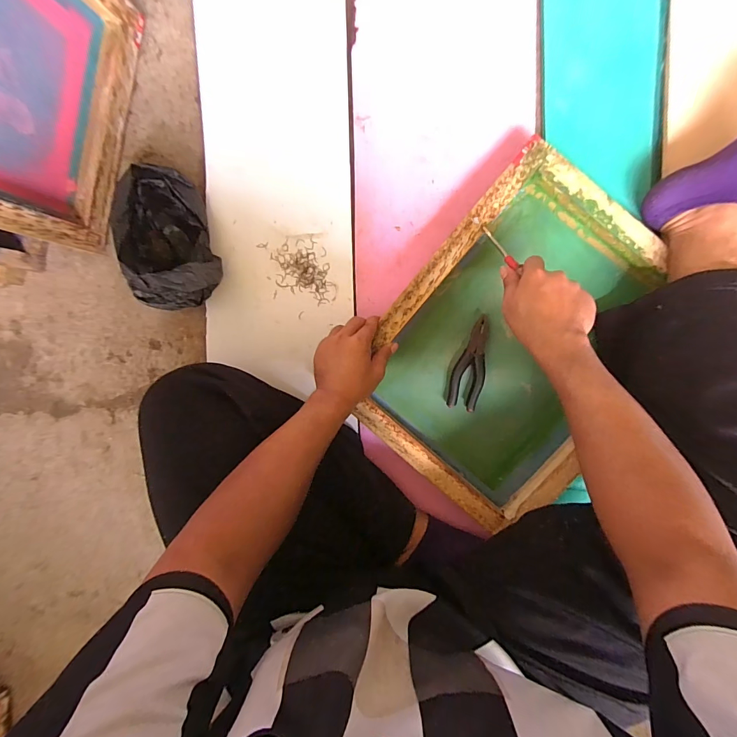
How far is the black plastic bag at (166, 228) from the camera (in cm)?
57.6
